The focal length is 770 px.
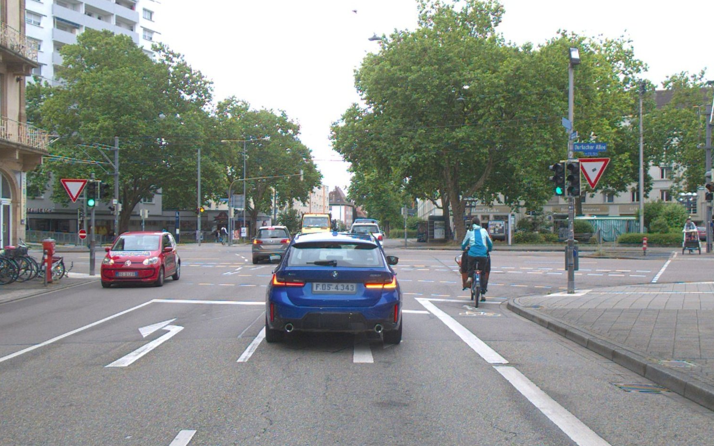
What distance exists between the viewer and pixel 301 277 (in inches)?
367

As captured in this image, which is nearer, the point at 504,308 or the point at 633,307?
the point at 633,307

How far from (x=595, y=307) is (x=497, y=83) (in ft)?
148

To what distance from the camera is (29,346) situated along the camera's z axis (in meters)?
10.8

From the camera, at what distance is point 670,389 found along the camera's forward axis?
7668 mm

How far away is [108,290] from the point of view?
2043 centimetres

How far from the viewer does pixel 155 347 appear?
1013 cm

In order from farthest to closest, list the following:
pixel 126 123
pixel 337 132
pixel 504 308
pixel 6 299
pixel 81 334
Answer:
pixel 126 123 → pixel 337 132 → pixel 6 299 → pixel 504 308 → pixel 81 334

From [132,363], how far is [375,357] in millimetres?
2854

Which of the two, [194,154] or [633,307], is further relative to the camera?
[194,154]

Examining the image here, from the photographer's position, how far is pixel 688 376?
25.0 ft

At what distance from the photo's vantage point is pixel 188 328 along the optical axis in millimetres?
12304

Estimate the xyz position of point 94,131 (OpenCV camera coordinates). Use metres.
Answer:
(-25.40, -8.46, 74.89)

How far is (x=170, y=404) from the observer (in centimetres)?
655

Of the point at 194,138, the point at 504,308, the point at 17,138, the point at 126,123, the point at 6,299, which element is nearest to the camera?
the point at 504,308

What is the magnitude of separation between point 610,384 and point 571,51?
13.0 metres

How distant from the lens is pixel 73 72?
263ft

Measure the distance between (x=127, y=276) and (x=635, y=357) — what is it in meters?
15.7

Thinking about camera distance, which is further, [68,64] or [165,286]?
[68,64]

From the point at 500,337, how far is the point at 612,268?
59.6 feet

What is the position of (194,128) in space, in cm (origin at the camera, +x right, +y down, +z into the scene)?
(-1661, -924, 7862)

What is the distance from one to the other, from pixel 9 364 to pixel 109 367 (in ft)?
4.65

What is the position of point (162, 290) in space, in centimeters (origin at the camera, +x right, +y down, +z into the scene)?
(-514, 170, 2035)
